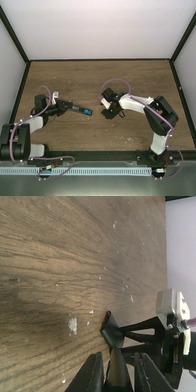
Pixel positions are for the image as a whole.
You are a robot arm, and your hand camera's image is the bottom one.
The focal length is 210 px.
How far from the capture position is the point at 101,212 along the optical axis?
30.7cm

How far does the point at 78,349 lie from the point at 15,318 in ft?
0.322

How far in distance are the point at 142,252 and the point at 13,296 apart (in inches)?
15.28

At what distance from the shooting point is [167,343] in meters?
0.279

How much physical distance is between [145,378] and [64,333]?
167mm

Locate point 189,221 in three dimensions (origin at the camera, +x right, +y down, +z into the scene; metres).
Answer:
(0.367, -0.290, 0.790)

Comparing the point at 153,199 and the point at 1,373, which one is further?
the point at 153,199

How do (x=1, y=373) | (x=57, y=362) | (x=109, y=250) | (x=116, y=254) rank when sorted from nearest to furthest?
(x=1, y=373), (x=57, y=362), (x=109, y=250), (x=116, y=254)

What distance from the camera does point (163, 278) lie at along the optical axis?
2.357ft

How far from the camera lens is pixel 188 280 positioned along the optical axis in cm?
78.0

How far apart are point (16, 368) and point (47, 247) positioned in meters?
0.111

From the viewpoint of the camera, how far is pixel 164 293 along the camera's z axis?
0.266 meters

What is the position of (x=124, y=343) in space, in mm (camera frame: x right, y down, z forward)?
(46, 85, 358)

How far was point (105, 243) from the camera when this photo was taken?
31.7cm

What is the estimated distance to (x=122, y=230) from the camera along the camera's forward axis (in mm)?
381

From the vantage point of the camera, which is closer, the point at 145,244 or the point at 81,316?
the point at 81,316

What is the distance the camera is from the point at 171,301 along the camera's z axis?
24.8 centimetres

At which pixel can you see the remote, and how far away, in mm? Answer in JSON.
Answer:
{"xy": [119, 381], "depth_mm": 67}
